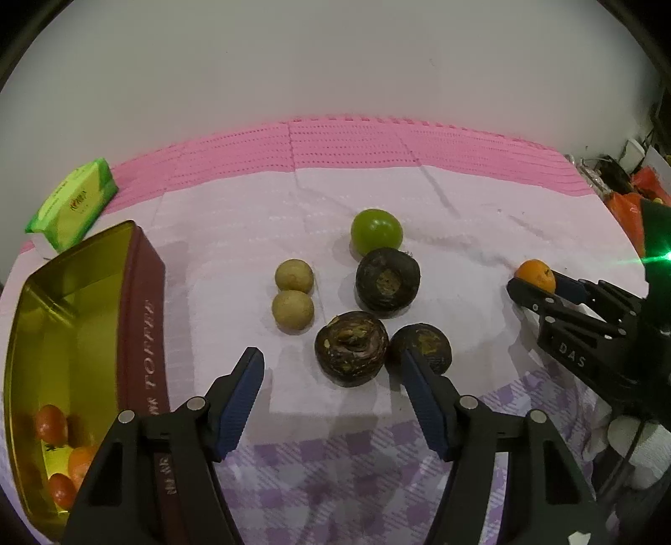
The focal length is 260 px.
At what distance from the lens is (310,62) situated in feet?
0.84

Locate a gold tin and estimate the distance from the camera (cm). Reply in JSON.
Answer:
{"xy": [139, 293], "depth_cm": 12.6}

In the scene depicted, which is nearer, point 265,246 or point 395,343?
point 395,343

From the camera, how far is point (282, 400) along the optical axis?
13.0cm

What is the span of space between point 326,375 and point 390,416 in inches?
1.71

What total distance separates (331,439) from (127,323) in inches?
4.97

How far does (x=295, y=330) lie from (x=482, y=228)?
190 mm

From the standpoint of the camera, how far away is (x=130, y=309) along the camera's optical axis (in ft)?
0.37

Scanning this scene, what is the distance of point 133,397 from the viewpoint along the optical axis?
0.289ft

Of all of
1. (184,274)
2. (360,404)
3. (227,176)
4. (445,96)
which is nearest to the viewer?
(360,404)

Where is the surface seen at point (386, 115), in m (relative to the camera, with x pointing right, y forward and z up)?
(0.083, 0.339, 0.265)

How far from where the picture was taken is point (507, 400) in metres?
0.13

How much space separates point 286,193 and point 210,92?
0.23 m

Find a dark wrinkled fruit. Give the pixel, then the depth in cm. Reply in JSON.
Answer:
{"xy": [351, 348], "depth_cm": 12.8}

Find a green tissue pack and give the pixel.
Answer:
(74,205)

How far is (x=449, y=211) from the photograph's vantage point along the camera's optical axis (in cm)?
21.9

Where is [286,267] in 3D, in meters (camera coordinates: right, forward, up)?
(-0.029, 0.156, 0.010)

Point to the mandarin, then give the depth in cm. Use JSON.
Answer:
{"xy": [535, 272], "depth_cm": 15.7}

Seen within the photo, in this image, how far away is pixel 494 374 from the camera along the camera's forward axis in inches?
5.47

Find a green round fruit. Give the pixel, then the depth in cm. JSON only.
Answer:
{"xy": [376, 232], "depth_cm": 16.5}

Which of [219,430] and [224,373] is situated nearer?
[219,430]

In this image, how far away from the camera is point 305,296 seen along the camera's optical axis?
14.8 centimetres
